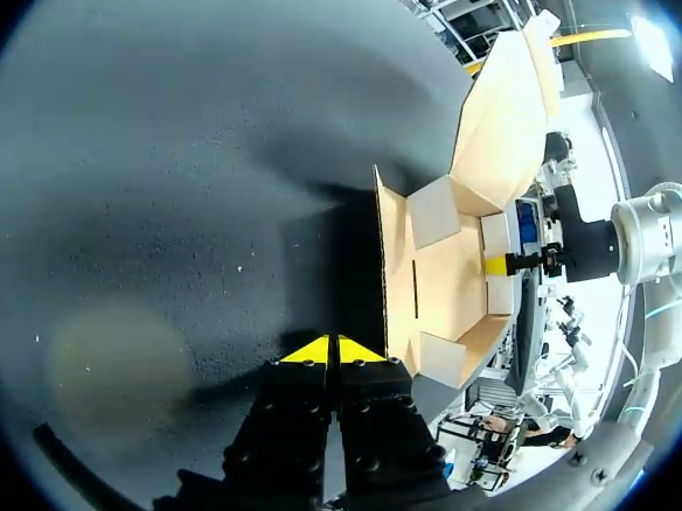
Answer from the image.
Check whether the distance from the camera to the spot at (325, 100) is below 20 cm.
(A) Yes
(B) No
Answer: (A)
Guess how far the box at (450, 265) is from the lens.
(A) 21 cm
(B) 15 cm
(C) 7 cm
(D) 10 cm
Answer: (A)
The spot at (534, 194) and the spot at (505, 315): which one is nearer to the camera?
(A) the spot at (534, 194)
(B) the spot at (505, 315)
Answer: (B)
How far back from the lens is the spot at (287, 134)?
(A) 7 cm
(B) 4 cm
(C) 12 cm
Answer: (C)
